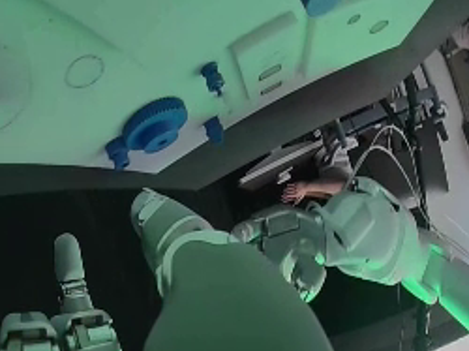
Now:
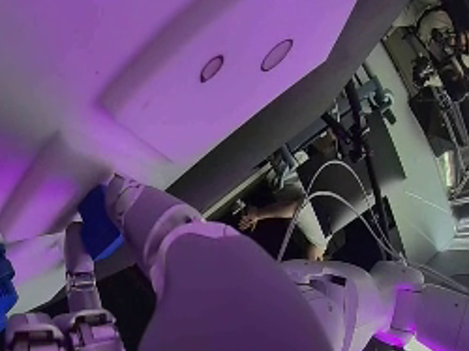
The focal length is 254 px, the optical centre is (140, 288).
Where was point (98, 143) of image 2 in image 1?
[297, 30]
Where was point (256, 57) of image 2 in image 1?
[368, 23]
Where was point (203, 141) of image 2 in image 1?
[321, 66]
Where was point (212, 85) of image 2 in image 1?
[347, 29]
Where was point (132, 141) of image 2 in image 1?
[303, 40]
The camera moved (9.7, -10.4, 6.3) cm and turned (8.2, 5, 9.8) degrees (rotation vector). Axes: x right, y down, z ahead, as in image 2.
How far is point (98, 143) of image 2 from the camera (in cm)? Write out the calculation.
In image 1: (297, 30)
Lens distortion: too large to triangulate
Depth by eye ≈ 10.0 cm
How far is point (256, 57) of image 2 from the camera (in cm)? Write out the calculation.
In image 1: (368, 23)
Lens distortion: too large to triangulate
Depth by eye ≈ 9.7 cm
